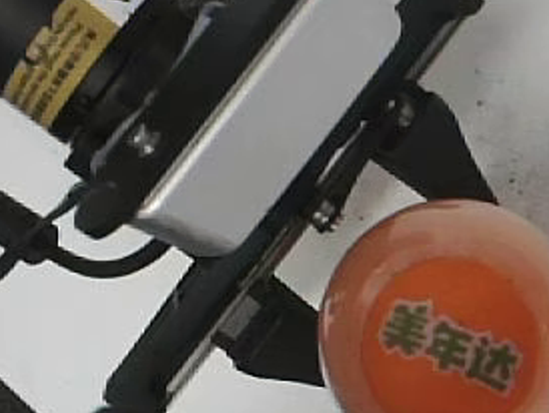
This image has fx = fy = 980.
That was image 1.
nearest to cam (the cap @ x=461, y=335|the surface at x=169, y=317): The cap @ x=461, y=335.
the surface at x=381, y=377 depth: 152 mm.
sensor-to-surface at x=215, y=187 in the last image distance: 202 mm.
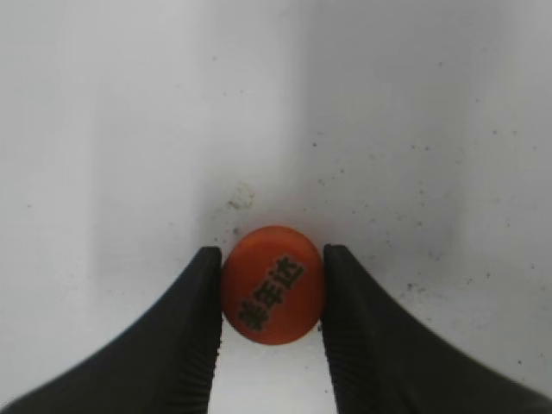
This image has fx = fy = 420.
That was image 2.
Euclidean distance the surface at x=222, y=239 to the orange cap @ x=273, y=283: 22 mm.
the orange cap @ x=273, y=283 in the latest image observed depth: 107 mm.
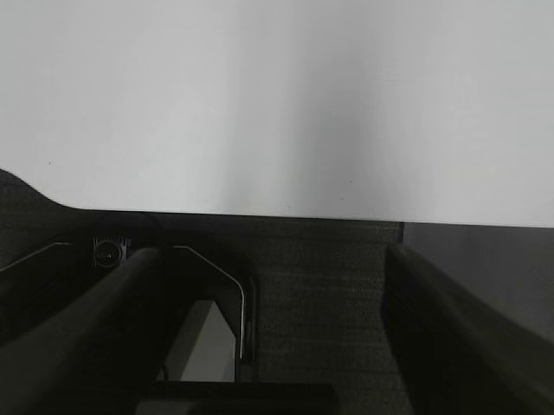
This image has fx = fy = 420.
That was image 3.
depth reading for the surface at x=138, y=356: 101 mm.
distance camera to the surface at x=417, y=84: 265 mm.
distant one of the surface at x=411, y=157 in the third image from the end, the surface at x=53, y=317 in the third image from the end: The surface at x=53, y=317 in the third image from the end.
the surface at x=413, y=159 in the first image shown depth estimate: 284 mm.
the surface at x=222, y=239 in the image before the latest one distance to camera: 120 mm.
